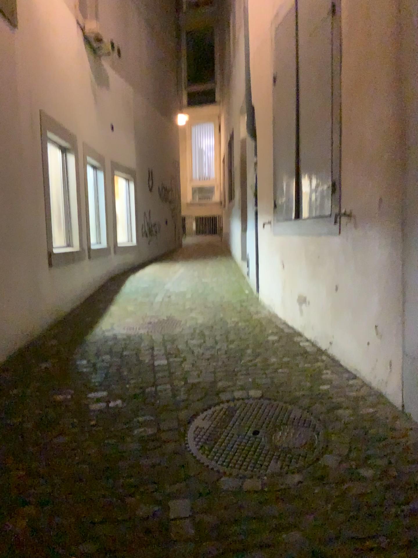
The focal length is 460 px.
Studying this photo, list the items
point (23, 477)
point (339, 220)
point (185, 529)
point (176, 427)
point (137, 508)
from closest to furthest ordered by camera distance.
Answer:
point (185, 529) → point (137, 508) → point (23, 477) → point (176, 427) → point (339, 220)

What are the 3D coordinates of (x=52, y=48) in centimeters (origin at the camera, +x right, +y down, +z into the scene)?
(-153, -221, 452)

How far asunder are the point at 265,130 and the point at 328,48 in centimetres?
164

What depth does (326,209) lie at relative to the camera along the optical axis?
10.9ft

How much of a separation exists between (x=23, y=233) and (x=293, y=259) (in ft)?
7.49

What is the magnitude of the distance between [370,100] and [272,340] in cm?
197

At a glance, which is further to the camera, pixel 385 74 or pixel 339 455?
pixel 385 74

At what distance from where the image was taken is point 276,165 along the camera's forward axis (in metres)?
4.42

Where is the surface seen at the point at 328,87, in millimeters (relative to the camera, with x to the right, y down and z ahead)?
(833, -1280, 3170)

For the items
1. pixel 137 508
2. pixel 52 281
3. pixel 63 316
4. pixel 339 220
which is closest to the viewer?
pixel 137 508

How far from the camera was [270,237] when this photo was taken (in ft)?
15.6

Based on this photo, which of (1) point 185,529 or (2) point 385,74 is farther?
(2) point 385,74

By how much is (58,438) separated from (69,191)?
10.1ft

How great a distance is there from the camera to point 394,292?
251 cm

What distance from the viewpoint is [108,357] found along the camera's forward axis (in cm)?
352

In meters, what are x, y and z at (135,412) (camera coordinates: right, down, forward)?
(-0.42, 0.80, 2.63)

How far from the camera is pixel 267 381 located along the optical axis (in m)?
2.95

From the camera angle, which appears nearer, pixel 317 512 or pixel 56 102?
pixel 317 512

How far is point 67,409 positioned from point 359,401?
5.53 feet

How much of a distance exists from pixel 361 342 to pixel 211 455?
1.27 m

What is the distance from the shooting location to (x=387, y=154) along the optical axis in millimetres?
2486

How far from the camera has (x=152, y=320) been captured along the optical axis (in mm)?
4480

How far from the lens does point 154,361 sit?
3.38m
